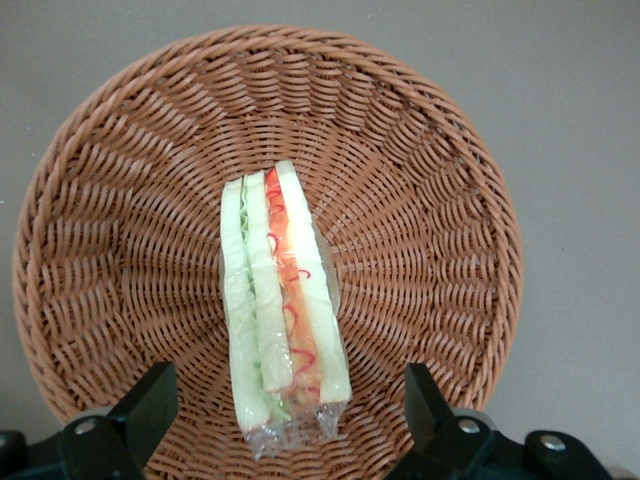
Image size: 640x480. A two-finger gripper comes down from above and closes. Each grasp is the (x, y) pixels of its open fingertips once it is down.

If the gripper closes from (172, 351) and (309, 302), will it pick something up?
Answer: No

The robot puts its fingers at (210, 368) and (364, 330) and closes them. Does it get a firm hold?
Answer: Yes

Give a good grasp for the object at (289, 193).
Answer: [[208, 331], [348, 285]]

